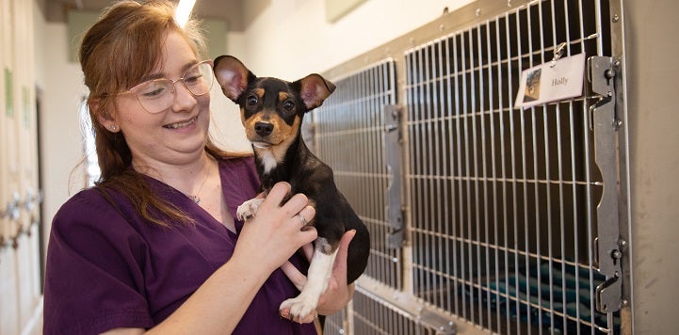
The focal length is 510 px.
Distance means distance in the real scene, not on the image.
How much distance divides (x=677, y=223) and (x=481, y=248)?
0.54 m

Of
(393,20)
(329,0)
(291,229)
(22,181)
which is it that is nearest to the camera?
(291,229)

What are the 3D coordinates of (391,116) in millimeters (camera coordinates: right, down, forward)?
(189, -188, 1878)

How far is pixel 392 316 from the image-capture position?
6.62 ft

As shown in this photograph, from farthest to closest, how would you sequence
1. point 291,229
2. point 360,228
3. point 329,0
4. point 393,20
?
point 329,0 > point 393,20 > point 360,228 > point 291,229

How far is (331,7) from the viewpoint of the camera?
8.56ft

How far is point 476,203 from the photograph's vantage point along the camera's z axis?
1488 mm

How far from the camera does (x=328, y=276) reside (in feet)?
3.56

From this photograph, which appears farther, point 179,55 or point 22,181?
point 22,181

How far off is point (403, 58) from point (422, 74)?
0.15m

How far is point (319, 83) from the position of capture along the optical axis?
106cm

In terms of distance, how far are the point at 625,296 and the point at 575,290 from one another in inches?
4.4

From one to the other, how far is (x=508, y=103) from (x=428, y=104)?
15.1 inches

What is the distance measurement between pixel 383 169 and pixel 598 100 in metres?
1.01

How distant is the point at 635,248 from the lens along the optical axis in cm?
107

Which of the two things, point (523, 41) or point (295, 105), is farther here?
point (523, 41)

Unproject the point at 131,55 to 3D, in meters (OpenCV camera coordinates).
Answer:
(-0.41, -0.22, 1.00)

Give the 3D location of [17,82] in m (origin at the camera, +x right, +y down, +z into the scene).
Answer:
(-2.13, -0.56, 3.40)

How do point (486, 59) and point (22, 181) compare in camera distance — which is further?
point (22, 181)

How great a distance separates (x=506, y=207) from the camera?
4.50ft

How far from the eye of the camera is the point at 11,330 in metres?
3.24

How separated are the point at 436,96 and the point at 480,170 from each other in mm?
313

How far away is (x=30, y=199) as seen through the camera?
3898mm
